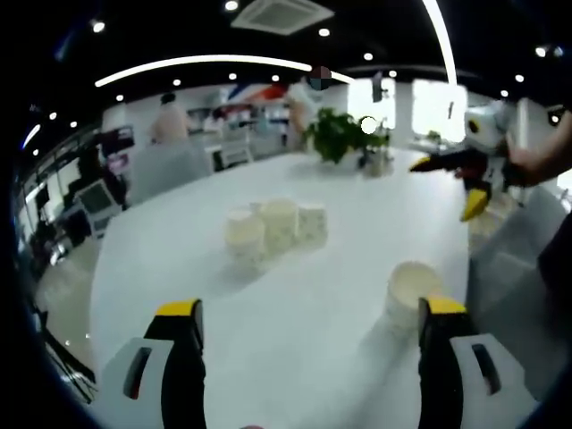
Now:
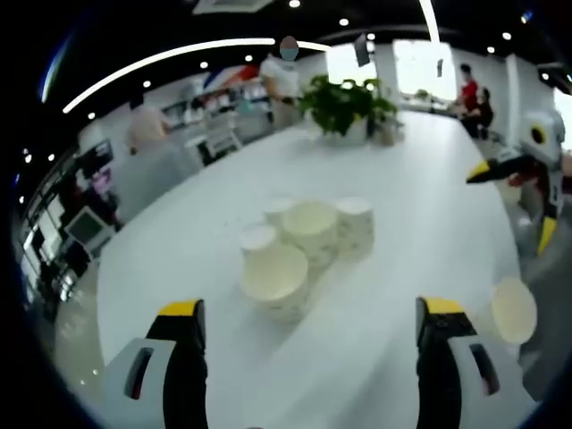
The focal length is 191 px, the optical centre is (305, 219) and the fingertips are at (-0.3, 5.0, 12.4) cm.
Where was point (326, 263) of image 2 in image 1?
[286, 246]
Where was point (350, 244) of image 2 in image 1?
[305, 234]
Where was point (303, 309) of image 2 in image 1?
[258, 266]
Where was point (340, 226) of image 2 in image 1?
[300, 220]
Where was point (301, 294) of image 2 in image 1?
[257, 250]
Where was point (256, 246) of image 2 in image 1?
[238, 218]
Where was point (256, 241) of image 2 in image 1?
[238, 216]
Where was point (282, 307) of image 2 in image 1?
[243, 255]
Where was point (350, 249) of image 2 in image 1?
[306, 238]
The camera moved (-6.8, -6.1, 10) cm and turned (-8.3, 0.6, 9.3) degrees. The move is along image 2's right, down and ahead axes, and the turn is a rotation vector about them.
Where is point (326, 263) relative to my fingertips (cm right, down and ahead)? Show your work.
In image 1: (286, 246)
Lens distortion: small
Corrected for the turn = (286, 246) rotated by (8.3, -0.6, -9.3) degrees = (287, 221)
Parallax in y = 221 - 263 = -42 px
Pixels from centre = 221 - 219 = 2 px
Depth = (focal length × move down - pixels from centre × move ahead) / parallax = (191 × (-6.1) - 2 × 10) / (-42) = (-1165.1 - 20) / (-42) = -1185.1 / (-42) = 28.2 cm
Right of the camera = (x - centre x) × depth / focal length = (326 - 305) × 28.2 / 191 = 3.1 cm
Down from the camera = (y - centre y) × depth / focal length = (263 - 219) × 28.2 / 191 = 6.5 cm
Offset = (right, down, depth) - fingertips = (3.1, 6.5, 28.2) - (-0.3, 5.0, 12.4) = (3.4, 1.5, 15.8) cm
Would closing now pinch that exact spot? no
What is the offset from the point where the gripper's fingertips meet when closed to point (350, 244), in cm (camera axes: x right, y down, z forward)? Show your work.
In image 1: (305, 234)
Lens distortion: small
Corrected for the turn = (305, 234) rotated by (8.3, -0.6, -9.3) degrees = (303, 206)
Parallax in x = 303 - 350 = -47 px
Pixels from centre = 303 - 305 = -2 px
Depth = (focal length × move right - pixels from centre × move ahead) / parallax = (191 × (-6.8) - (-2) × 10) / (-47) = (-1298.8 - (-20)) / (-47) = -1278.8 / (-47) = 27.2 cm
Right of the camera = (x - centre x) × depth / focal length = (350 - 305) × 27.2 / 191 = 6.4 cm
Down from the camera = (y - centre y) × depth / focal length = (244 - 219) × 27.2 / 191 = 3.6 cm
Offset = (right, down, depth) - fingertips = (6.4, 3.6, 27.2) - (-0.3, 5.0, 12.4) = (6.7, -1.4, 14.8) cm
Would closing now pinch that exact spot? no
